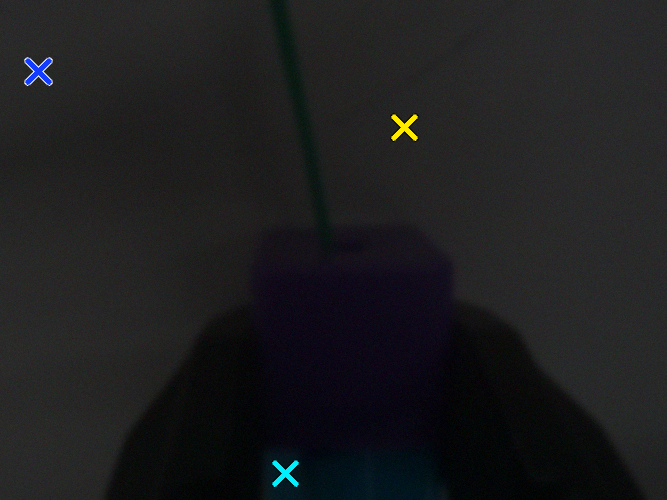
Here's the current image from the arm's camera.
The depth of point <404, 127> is 4 inches.
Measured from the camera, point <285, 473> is 4 inches away.
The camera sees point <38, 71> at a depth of 4 inches.
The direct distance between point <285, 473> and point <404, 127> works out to 3 inches.
